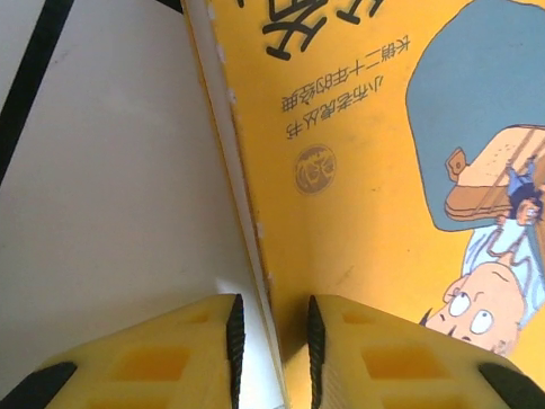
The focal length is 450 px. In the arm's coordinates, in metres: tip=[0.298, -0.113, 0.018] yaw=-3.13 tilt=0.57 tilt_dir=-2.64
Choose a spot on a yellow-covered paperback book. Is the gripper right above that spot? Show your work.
Yellow-covered paperback book: at (414, 44)
Spot straight below the gripper: (275, 315)
Error right in the picture ≈ 0.027 m
Error up in the picture ≈ 0.057 m
Picture right, in the arm's axes = (cos(yaw), sin(yaw)) = (cos(-3.13), sin(-3.13)) = (-1.000, -0.012)
Picture up, in the arm's axes = (-sin(yaw), cos(yaw)) = (0.012, -1.000)
Move = error right × picture right + error up × picture up = 0.027 × (-1.000, -0.012) + 0.057 × (0.012, -1.000) = (-0.026, -0.057) m
New position = tip + move = (0.298, -0.113) + (-0.026, -0.057) = (0.272, -0.170) m
Distance to move = √((-0.026)² + (-0.057)²) = 0.063 m
Lined up (within 0.02 m)? 0.063 ≥ 0.02, so no
